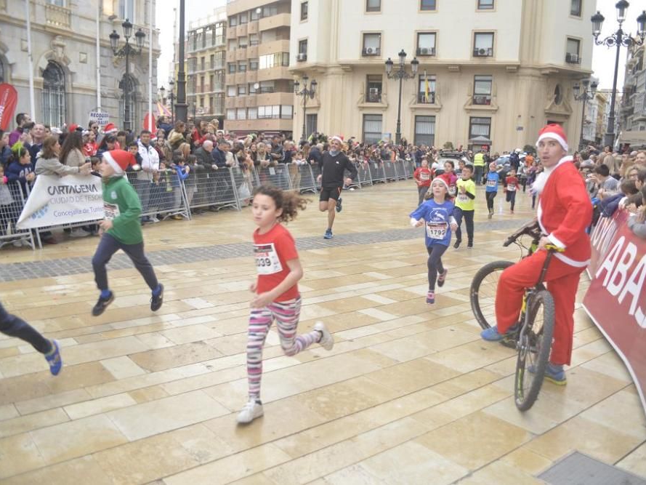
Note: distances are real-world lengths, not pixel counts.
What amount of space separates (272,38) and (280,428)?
5969cm

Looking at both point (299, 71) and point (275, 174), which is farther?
point (299, 71)

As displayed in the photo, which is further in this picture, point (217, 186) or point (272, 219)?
point (217, 186)

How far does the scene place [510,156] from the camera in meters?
31.1

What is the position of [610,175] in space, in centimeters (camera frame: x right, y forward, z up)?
(587, 1208, 136)

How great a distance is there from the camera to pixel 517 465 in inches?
133

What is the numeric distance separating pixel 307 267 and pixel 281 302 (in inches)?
182

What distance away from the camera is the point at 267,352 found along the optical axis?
5099 millimetres

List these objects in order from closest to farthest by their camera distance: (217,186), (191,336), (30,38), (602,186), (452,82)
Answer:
1. (191,336)
2. (602,186)
3. (217,186)
4. (30,38)
5. (452,82)

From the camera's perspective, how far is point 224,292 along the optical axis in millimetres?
6960

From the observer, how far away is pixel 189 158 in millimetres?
13257

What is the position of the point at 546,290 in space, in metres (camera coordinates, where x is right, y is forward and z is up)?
(1.60, 4.25, -0.34)

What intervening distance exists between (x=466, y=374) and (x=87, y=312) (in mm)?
3747

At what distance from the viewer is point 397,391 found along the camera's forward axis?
4347 mm

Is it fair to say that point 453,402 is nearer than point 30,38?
Yes

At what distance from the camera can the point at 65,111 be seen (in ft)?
92.4

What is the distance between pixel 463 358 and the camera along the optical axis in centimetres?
507

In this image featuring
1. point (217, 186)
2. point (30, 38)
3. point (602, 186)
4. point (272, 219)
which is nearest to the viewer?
point (272, 219)

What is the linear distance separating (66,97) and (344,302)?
1012 inches

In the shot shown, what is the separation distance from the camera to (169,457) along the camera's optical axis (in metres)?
3.35

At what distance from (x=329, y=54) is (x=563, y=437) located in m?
44.7

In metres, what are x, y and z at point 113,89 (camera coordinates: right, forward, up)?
(-10.58, 30.62, 7.72)

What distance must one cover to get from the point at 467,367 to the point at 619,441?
4.46ft
